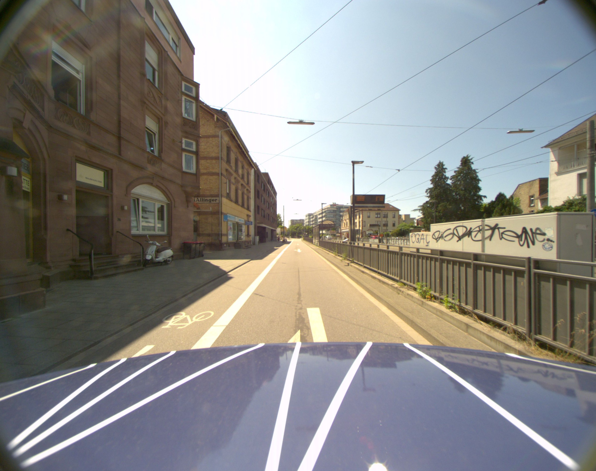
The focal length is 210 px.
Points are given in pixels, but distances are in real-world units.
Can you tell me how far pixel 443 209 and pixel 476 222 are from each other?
19.6ft

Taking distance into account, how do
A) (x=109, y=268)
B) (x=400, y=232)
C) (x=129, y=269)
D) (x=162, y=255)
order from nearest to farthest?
(x=109, y=268) < (x=129, y=269) < (x=162, y=255) < (x=400, y=232)

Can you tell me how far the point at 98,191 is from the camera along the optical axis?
25.4ft

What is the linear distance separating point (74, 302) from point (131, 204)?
20.3ft

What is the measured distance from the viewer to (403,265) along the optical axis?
4946 millimetres

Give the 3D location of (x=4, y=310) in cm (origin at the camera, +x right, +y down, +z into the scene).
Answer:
(-505, 124, 359)

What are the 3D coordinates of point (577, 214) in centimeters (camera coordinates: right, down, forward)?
(2426, -204, 1824)

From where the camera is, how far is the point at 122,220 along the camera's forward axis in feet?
28.3

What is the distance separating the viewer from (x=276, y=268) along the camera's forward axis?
10.8 metres

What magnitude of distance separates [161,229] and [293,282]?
29.2ft

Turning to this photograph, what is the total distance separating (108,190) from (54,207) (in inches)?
81.5

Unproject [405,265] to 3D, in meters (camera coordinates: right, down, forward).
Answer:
(2.45, 0.63, 4.84)

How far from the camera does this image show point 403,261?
4909mm

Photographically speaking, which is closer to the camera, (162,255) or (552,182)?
(162,255)

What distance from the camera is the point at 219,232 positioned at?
20293 millimetres

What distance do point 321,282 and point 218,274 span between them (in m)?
4.47

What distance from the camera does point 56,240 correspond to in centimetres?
622

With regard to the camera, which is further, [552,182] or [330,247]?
[552,182]

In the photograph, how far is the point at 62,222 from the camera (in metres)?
6.38

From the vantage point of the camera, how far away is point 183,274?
8.78 m

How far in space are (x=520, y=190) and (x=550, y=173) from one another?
1273 inches

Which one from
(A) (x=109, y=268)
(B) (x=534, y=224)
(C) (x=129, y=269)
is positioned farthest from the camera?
(B) (x=534, y=224)

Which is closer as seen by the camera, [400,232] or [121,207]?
[121,207]
